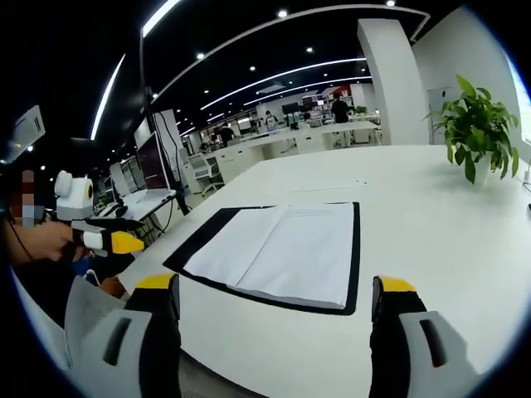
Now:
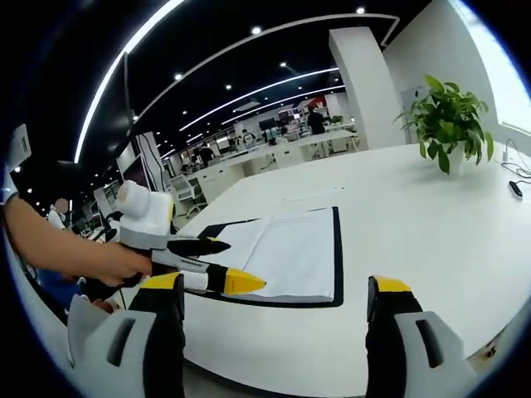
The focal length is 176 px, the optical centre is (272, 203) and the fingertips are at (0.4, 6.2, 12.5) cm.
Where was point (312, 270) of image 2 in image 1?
[327, 269]
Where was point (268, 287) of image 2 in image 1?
[278, 284]
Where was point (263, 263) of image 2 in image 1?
[275, 255]
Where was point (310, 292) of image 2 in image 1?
[321, 297]
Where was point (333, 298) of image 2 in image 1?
[344, 305]
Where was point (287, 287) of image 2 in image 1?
[299, 285]
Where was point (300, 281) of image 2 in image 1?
[314, 280]
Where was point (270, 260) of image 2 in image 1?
[284, 253]
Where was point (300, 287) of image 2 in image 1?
[312, 289]
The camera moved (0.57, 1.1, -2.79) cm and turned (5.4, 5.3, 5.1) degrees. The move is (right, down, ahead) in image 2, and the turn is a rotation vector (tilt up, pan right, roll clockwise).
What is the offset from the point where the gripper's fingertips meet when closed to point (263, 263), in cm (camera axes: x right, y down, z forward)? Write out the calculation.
Same point in image 1: (275, 255)
Lens distortion: small
Without the rotation = (275, 255) rotated by (-5.4, -5.3, -5.1) degrees = (264, 274)
Parallax in y = 274 − 263 = 11 px
Pixels from centre = 274 − 203 = 71 px
Depth = (focal length × move down − pixels from centre × move ahead) ÷ parallax = (176 × 1.1 − 71 × (-2.79)) ÷ 11 = (193.6 − (-198.09)) ÷ 11 = 391.69 ÷ 11 = 35.6 cm
Right of the camera ≈ -1.9 cm
Down from the camera ≈ 12.6 cm
Offset = (right, down, depth) − fingertips = (-1.9, 12.6, 35.6) − (0.4, 6.2, 12.5) = (-2.3, 6.4, 23.1) cm
Between the fingers? no
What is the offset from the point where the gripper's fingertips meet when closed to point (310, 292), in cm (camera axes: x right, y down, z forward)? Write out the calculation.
Same point in image 1: (321, 297)
Lens distortion: noticeable, but triangulation still works here
Without the rotation = (321, 297) rotated by (-5.4, -5.3, -5.1) degrees = (315, 313)
Parallax in y = 313 − 292 = 21 px
Pixels from centre = 313 − 203 = 110 px
Depth = (focal length × move down − pixels from centre × move ahead) ÷ parallax = (176 × 1.1 − 110 × (-2.79)) ÷ 21 = (193.6 − (-306.9)) ÷ 21 = 500.5 ÷ 21 = 23.8 cm
Right of the camera ≈ 5.7 cm
Down from the camera ≈ 13.5 cm
Offset = (right, down, depth) − fingertips = (5.7, 13.5, 23.8) − (0.4, 6.2, 12.5) = (5.3, 7.3, 11.3) cm
Between the fingers? no
